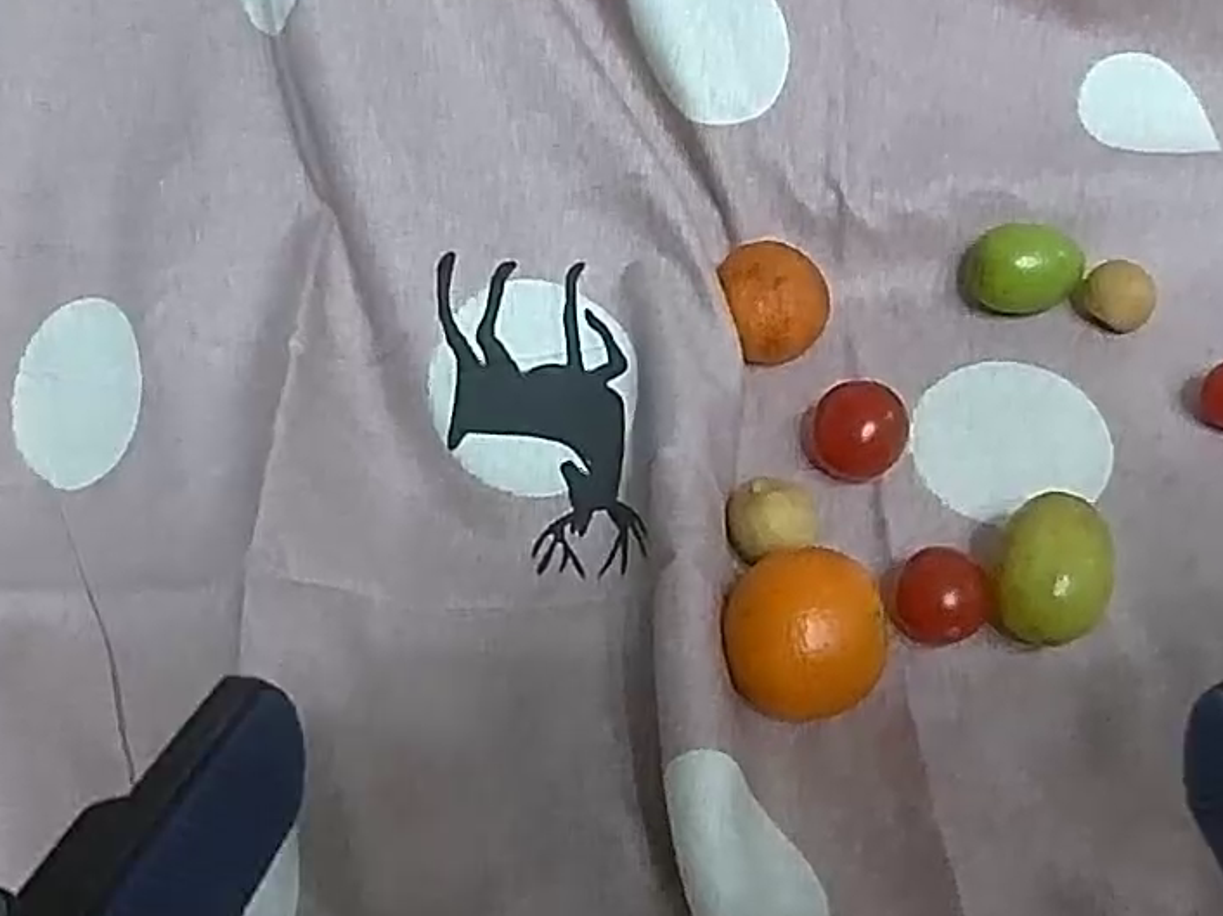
If I poke the small round fruit at pixel (806, 632) on its left side, will it slide toward the centre of the photo?
=> no
Would a person facing the camera need to reach to their left to get the small round fruit at pixel (806, 632)?
=> yes
